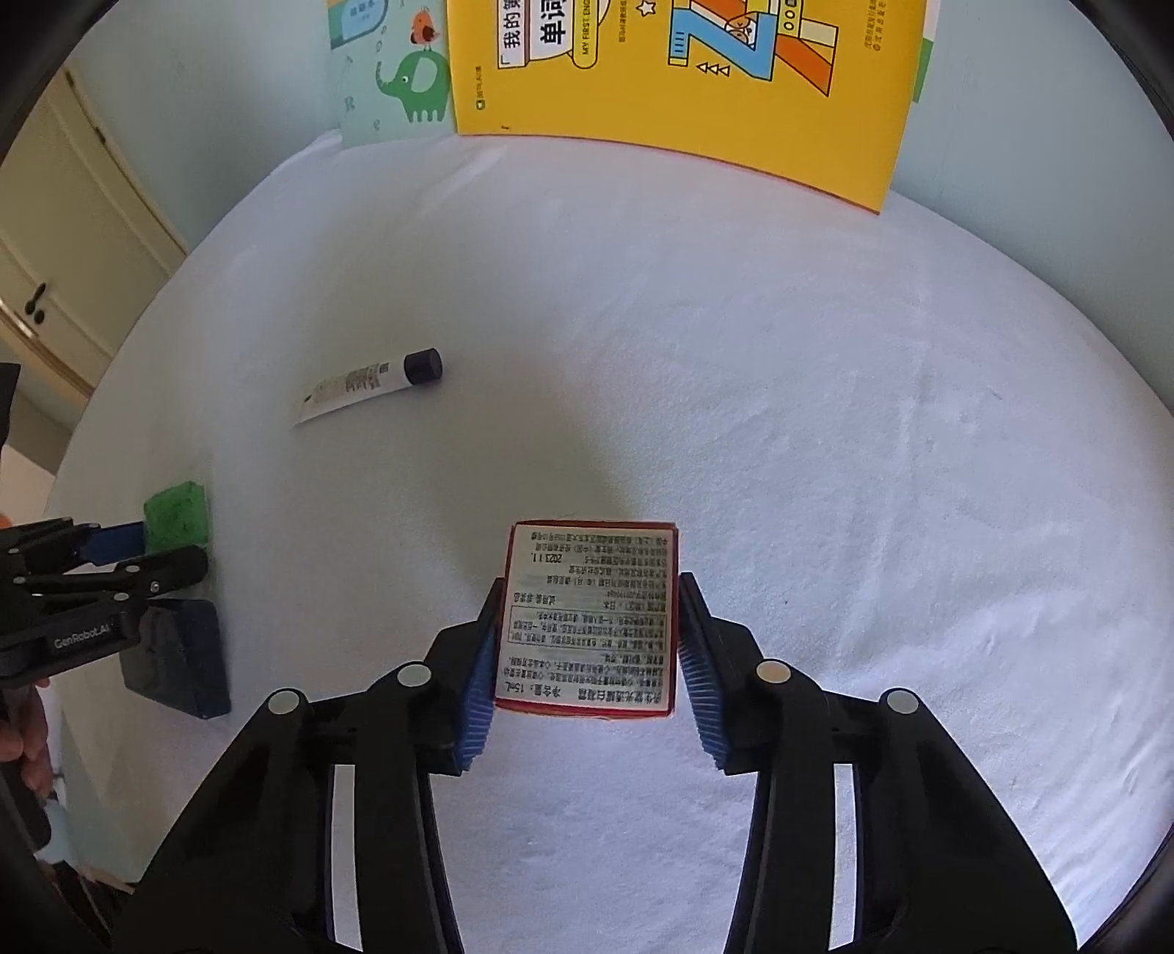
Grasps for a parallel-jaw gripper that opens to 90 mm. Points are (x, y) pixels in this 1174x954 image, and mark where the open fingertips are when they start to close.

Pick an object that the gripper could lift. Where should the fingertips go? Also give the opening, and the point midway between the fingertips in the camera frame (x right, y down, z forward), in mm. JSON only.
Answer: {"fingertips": [[380, 412], [394, 352]], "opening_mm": 32, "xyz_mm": [-88, -43, 177]}

